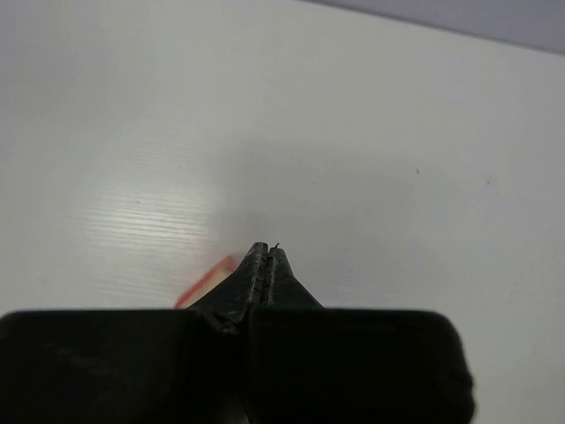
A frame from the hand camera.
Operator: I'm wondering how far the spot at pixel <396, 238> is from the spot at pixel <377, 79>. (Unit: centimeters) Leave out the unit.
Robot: 15.9
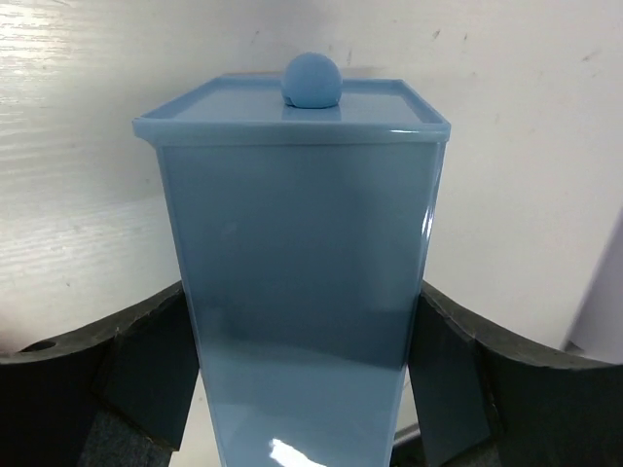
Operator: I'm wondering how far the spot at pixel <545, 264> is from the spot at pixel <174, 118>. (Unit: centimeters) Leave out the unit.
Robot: 35.1
